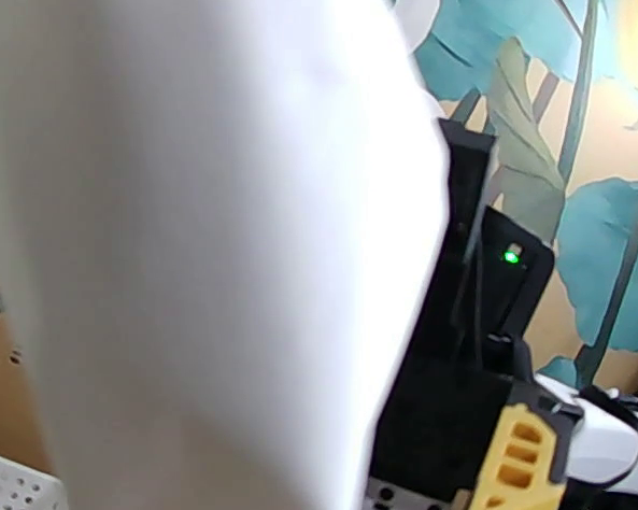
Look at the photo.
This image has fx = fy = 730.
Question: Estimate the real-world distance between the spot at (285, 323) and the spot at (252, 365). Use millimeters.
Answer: 4

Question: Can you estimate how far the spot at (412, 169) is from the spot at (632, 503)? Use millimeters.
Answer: 488

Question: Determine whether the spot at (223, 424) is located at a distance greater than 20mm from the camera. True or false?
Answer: true

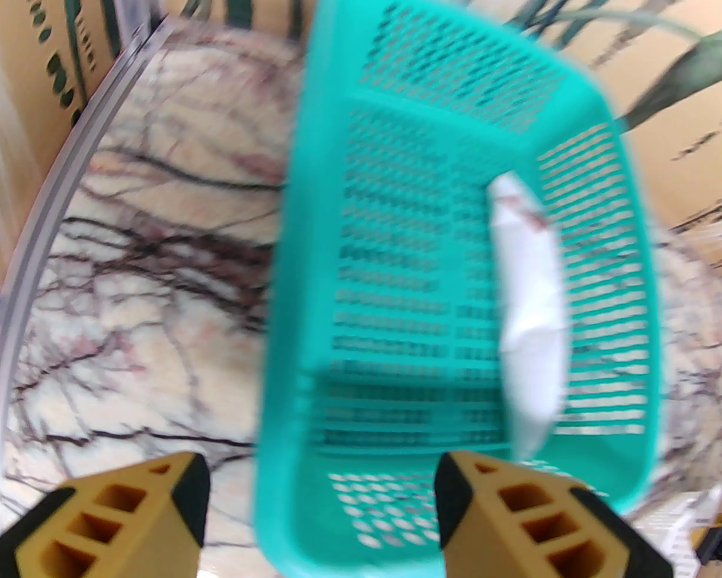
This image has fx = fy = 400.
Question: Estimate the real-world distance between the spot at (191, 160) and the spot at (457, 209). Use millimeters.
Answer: 203

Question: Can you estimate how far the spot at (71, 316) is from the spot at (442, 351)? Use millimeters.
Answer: 250

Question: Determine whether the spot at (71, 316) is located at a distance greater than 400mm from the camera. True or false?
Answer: false

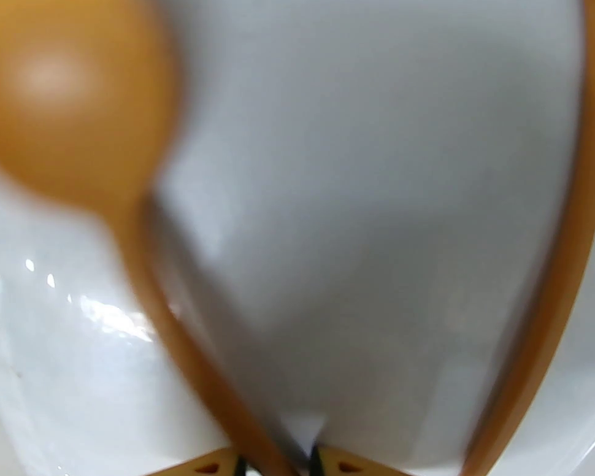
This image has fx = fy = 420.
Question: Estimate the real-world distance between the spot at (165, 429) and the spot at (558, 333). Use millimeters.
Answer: 94

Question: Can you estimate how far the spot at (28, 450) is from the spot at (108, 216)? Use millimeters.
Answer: 107

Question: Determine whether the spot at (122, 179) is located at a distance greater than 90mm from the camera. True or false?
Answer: false

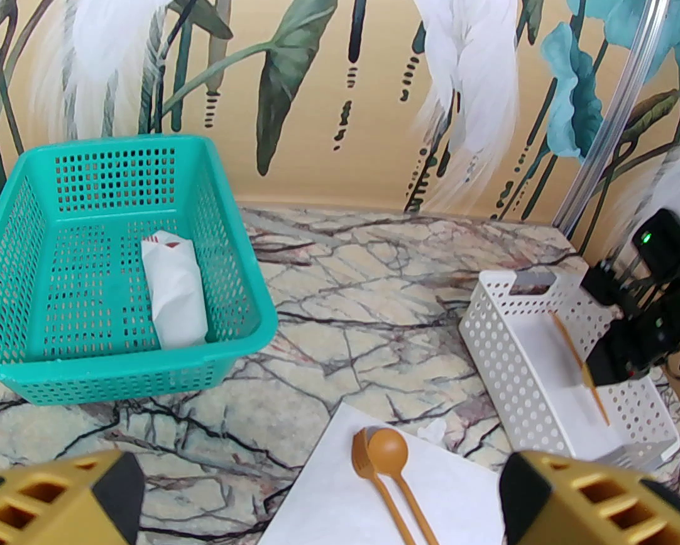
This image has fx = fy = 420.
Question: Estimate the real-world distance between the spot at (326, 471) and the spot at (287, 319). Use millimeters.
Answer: 177

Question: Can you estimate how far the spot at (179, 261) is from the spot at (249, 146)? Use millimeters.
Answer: 219

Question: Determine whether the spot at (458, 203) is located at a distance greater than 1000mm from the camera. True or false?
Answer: false

